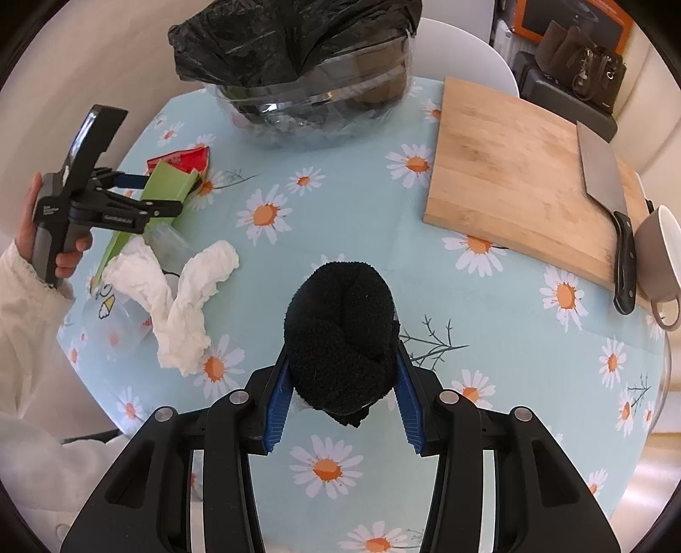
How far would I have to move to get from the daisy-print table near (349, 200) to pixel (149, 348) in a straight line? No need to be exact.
Looks like 268 mm.

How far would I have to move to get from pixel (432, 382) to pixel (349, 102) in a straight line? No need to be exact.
Looks like 230 mm.

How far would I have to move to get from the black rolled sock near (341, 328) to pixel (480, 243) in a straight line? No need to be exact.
Looks like 169 mm.

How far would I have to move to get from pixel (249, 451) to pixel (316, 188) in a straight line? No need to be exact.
Looks like 235 mm.

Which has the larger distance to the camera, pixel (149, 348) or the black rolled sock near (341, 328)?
Pixel (149, 348) is deeper.

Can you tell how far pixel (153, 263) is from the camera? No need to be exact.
Maybe 176 mm.

